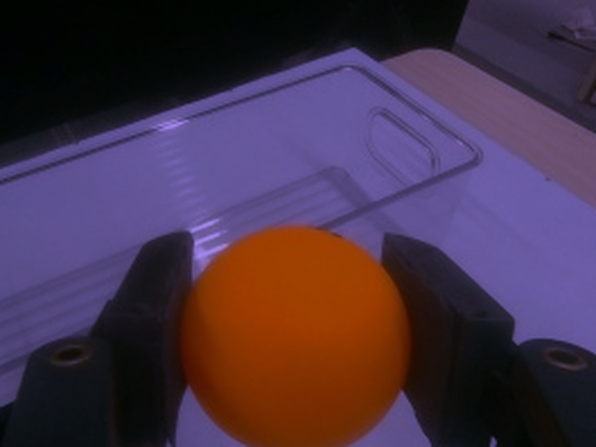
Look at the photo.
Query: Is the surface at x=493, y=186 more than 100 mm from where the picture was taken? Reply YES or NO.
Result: YES
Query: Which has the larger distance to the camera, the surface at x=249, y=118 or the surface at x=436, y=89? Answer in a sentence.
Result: It would be the surface at x=436, y=89.
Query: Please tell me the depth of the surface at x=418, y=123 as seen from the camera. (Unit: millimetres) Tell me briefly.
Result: 257 mm.
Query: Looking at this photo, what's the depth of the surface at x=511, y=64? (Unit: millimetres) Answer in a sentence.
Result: That's 1840 mm.
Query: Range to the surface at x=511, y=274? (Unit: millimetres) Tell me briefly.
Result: Looks like 280 mm.
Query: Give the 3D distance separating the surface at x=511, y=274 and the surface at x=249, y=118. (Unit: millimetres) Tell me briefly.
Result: Roughly 165 mm.
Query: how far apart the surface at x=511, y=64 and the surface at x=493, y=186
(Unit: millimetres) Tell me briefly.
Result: Somewhere around 1722 mm.
